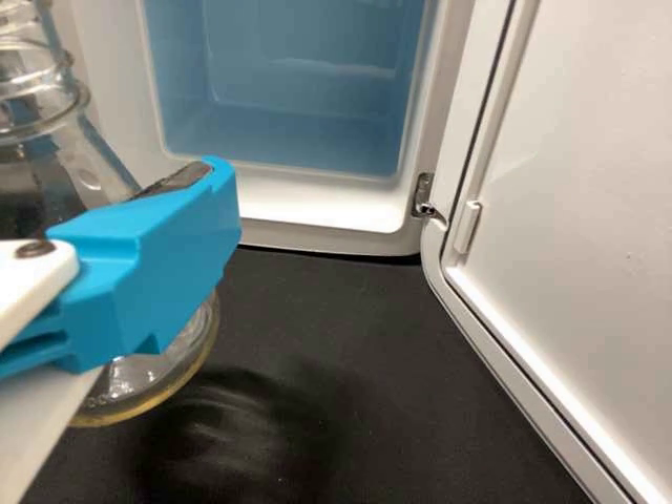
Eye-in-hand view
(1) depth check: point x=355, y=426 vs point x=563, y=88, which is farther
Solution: Point x=355, y=426.
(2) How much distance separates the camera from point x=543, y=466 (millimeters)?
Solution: About 231mm.
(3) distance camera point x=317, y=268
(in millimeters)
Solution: About 341mm.
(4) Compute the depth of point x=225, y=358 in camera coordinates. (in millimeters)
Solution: About 273mm.
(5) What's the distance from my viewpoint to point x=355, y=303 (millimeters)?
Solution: About 315mm.
